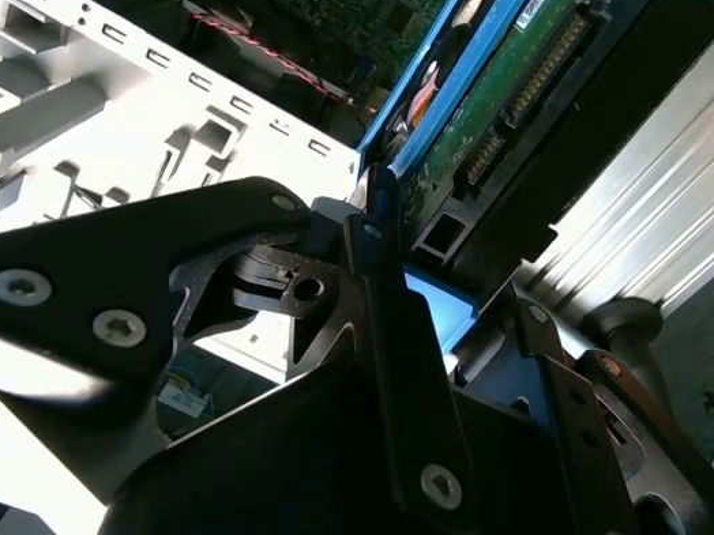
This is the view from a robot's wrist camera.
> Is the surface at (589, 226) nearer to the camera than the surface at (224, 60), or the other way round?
the surface at (224, 60)
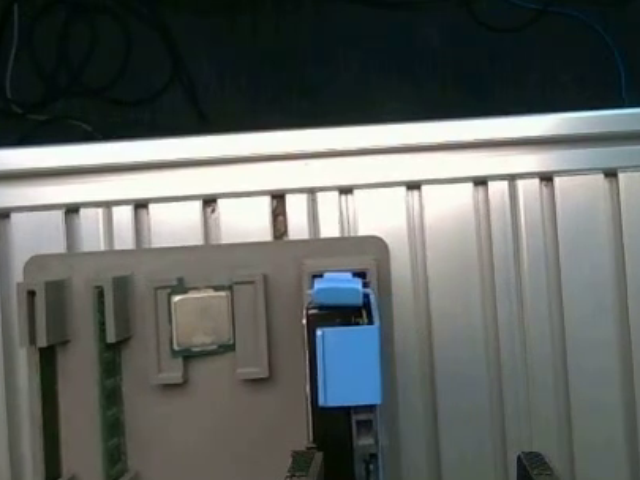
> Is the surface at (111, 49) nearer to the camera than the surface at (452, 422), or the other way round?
the surface at (452, 422)
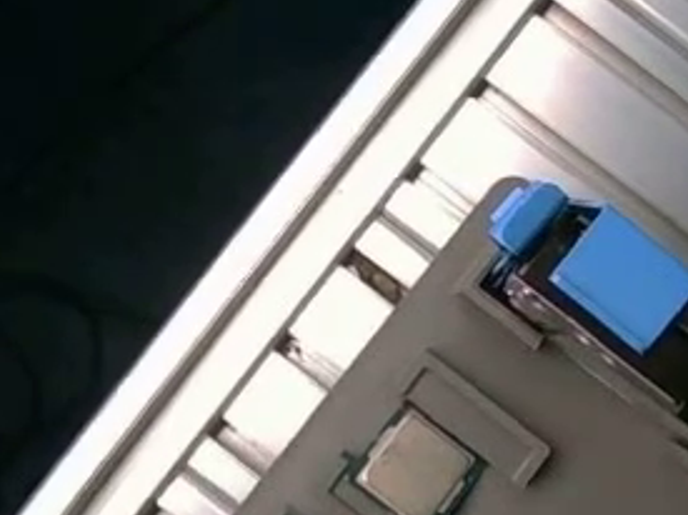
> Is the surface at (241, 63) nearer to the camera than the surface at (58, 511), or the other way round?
the surface at (58, 511)
